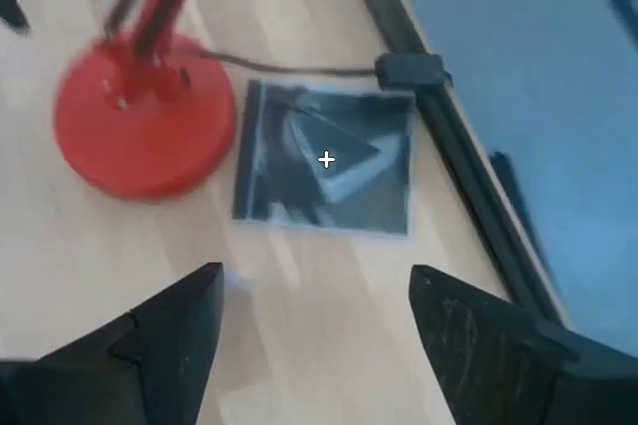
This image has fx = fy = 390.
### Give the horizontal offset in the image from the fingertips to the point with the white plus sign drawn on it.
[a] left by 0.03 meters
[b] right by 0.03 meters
b

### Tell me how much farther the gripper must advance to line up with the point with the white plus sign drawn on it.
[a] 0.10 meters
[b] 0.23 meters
b

